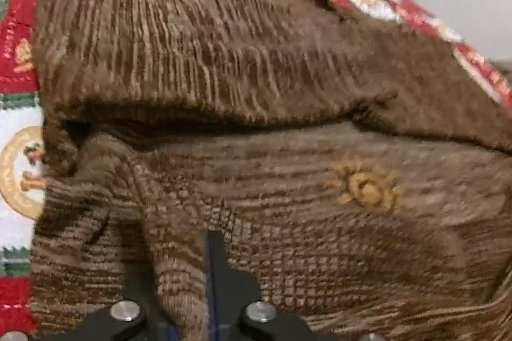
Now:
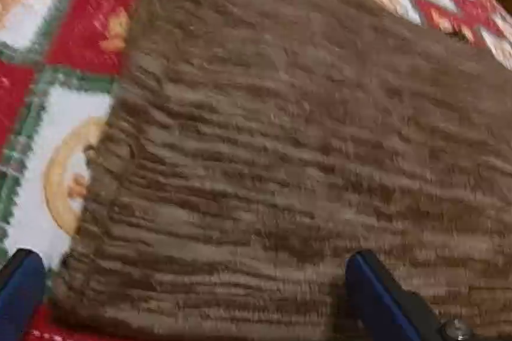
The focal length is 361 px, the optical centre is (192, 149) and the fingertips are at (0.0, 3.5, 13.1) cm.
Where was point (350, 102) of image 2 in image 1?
[235, 75]
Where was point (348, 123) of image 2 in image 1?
[239, 92]
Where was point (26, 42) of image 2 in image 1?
out of view
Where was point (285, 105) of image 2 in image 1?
[185, 87]
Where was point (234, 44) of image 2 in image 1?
[127, 46]
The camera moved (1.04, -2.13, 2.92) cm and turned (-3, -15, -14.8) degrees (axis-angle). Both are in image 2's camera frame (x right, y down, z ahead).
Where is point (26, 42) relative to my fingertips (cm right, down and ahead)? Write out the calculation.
Match in image 1: out of view, so can't triangulate
Depth by eye: about 16.8 cm
Right of the camera: about -8.6 cm
Down from the camera: about -5.6 cm
From the fingertips = (right, down, depth) - fingertips = (-8.6, -5.6, 16.8) - (0.0, 3.5, 13.1) = (-8.6, -9.1, 3.7) cm
Would closing now pinch that exact spot? no
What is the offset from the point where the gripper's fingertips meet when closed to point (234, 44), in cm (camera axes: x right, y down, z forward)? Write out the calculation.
Match in image 1: (127, 46)
Lens distortion: too large to triangulate
Depth by eye: about 16.5 cm
Right of the camera: about 2.0 cm
Down from the camera: about -5.0 cm
From the fingertips = (right, down, depth) - fingertips = (2.0, -5.0, 16.5) - (0.0, 3.5, 13.1) = (2.0, -8.5, 3.4) cm
Would closing now pinch that exact spot? no
